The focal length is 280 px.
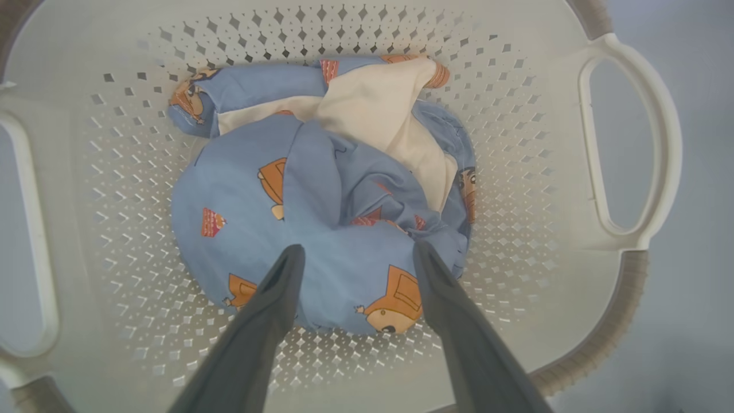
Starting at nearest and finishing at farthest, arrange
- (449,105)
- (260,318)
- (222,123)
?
(260,318), (222,123), (449,105)

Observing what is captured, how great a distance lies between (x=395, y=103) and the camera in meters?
0.196

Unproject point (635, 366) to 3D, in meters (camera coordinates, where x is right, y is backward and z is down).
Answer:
(0.304, -0.292, 0.189)

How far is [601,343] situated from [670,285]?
0.300 metres

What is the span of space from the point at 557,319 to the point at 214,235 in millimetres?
206

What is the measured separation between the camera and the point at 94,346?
124mm

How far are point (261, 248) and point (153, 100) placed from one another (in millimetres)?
119

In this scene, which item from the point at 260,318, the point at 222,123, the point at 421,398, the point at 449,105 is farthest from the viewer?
the point at 449,105

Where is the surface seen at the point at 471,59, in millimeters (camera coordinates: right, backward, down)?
(75, -195, -98)

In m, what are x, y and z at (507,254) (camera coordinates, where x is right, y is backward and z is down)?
(0.110, -0.213, 0.044)

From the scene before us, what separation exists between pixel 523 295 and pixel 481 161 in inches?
4.34

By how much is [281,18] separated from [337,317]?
171mm

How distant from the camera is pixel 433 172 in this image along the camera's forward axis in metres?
0.226

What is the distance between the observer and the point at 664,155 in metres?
0.122

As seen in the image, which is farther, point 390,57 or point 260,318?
point 390,57

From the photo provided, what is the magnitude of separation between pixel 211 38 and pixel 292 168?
0.090 m

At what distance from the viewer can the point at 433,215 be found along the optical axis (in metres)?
0.208

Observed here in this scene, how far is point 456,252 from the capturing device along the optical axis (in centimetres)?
18.4

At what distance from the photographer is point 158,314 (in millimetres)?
170

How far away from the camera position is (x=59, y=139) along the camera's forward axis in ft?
0.404

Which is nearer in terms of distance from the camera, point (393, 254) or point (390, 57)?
point (393, 254)

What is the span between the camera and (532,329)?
0.158m

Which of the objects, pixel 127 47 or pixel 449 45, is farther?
pixel 449 45
